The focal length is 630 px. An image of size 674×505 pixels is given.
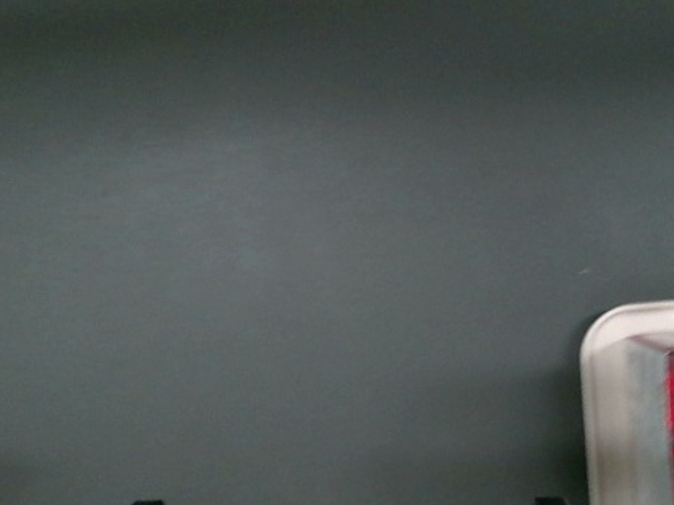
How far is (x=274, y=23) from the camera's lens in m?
0.450

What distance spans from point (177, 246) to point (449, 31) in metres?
0.240

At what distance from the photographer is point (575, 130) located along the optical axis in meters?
0.427

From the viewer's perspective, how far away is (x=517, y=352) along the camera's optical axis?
1.405 feet

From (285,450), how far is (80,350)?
0.532 ft

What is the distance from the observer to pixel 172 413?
17.64 inches

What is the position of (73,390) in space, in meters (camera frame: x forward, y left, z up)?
(0.456, 0.186, -0.099)

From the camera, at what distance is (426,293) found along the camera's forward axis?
1.422 feet

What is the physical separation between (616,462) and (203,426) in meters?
0.291

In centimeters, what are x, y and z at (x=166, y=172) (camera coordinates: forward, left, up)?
(45.4, 11.8, 5.5)

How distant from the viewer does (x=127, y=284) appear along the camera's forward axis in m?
0.455

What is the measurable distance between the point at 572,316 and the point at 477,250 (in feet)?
0.268

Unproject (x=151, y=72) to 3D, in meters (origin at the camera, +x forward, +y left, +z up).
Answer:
(0.457, 0.127, 0.124)

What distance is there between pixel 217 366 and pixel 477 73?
0.272 m

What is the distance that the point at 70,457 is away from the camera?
455mm

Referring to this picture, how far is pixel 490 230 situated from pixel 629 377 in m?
0.138

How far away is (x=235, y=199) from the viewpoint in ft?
1.468

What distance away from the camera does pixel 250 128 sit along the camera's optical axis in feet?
1.471
